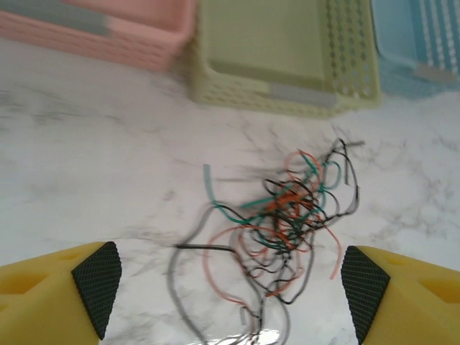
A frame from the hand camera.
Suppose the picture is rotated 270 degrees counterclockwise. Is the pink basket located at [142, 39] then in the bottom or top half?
top

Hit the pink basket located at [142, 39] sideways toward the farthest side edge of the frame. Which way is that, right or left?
right

